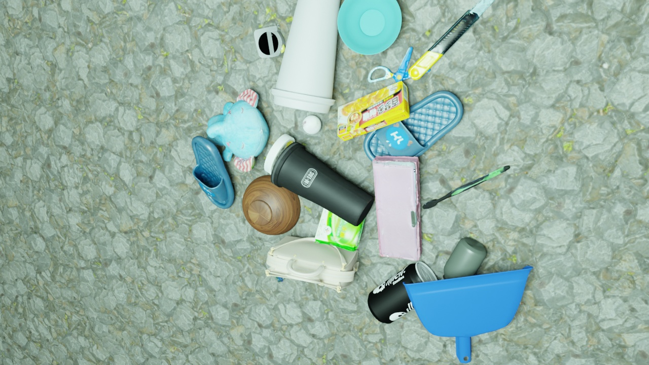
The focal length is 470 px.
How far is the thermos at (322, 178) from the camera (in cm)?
98.5
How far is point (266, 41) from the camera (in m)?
0.992
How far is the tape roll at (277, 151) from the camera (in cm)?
101.8
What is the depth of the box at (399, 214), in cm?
96.1
